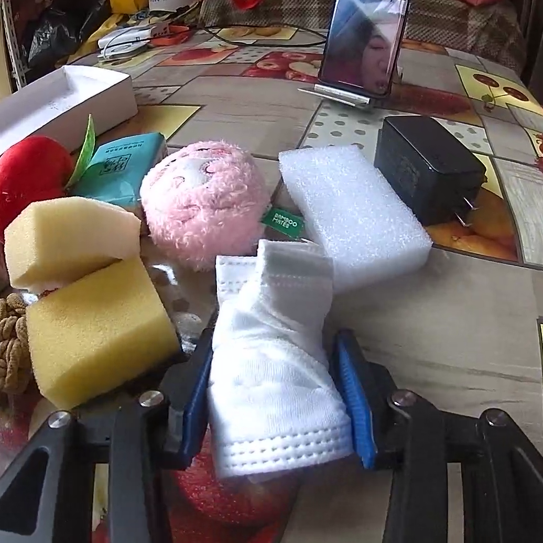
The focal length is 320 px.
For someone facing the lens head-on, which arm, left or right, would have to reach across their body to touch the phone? right
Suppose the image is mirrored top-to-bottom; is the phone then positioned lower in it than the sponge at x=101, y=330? yes
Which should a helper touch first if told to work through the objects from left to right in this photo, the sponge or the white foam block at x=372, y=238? the sponge
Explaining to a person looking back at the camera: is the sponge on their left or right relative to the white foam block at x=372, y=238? right
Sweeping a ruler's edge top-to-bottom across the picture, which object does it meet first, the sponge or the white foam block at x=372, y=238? the white foam block
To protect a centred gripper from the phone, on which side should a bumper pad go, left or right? right
